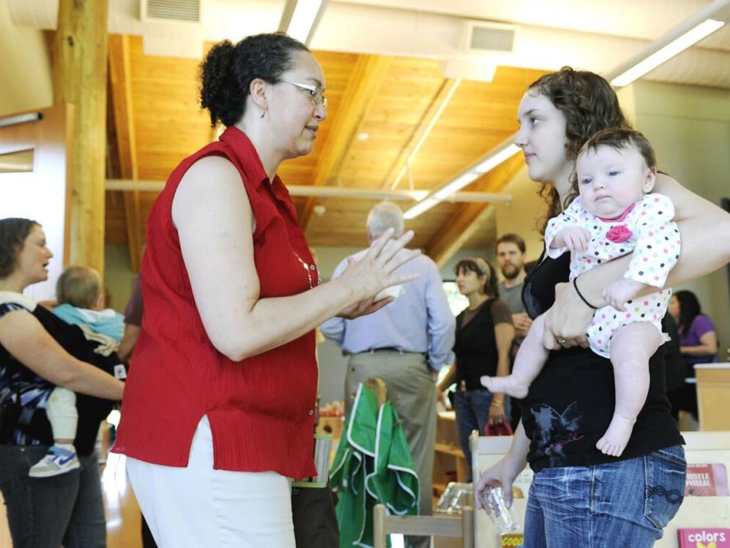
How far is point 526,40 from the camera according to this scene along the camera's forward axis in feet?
23.0

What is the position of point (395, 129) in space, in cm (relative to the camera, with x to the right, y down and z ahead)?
(43, -206, 1096)

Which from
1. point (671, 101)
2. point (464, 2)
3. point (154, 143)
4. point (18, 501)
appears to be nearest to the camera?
point (18, 501)

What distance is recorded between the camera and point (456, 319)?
501cm

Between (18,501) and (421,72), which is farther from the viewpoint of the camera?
(421,72)

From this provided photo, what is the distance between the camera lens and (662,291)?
53.7 inches

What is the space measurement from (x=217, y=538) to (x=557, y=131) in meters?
0.99

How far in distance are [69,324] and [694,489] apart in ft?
6.71

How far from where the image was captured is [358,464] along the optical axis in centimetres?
329

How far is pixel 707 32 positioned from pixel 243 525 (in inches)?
194

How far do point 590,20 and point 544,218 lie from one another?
558 centimetres

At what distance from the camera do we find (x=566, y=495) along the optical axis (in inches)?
50.4

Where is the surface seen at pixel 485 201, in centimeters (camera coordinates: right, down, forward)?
(191, -115, 1216)

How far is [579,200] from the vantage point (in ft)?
4.63

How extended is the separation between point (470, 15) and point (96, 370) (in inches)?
208

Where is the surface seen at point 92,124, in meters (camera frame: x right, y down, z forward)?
(-1.85, -1.01, 5.25)

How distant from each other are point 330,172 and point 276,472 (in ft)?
34.4

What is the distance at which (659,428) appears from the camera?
1297mm

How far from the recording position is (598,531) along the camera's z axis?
1239 millimetres

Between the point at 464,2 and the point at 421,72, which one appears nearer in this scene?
the point at 464,2

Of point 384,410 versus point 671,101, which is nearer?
point 384,410

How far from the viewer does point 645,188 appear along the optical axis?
1.32 meters

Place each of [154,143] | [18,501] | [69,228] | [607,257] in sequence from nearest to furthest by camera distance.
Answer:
1. [607,257]
2. [18,501]
3. [69,228]
4. [154,143]
